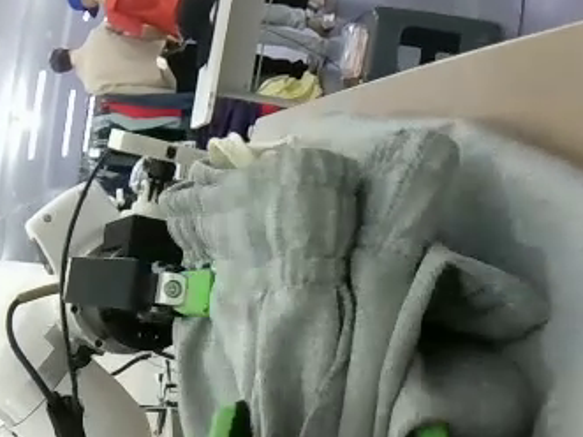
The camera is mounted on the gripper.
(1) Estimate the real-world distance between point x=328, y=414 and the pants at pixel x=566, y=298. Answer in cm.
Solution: ~6.2 centimetres
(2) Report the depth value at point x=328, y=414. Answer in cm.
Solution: ~11.9 centimetres
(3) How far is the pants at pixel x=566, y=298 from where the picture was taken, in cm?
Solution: ~13.6 centimetres
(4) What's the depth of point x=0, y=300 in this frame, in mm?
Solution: ~3895 millimetres
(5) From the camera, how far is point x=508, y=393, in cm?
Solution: ~12.4 centimetres
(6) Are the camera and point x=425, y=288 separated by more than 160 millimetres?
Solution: nope
